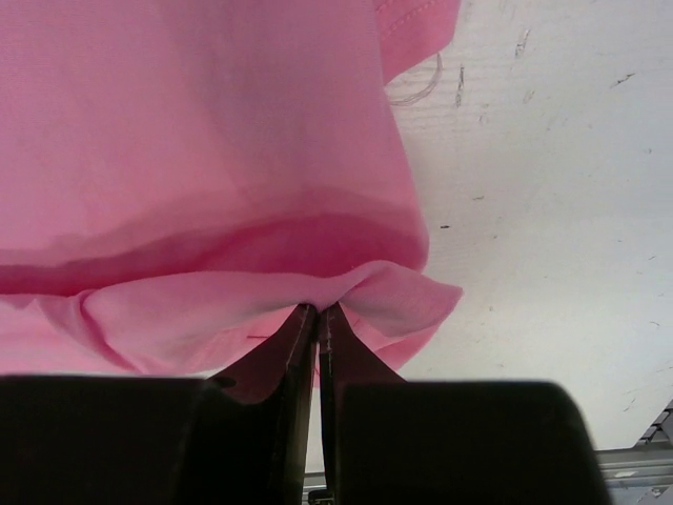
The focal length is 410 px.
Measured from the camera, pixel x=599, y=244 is 22 cm away.
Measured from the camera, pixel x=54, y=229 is 18 cm away.
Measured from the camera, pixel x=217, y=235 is 19 cm away.
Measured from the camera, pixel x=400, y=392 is 3 cm away.
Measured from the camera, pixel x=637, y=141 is 18 cm away.
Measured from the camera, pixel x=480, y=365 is 29 cm away.
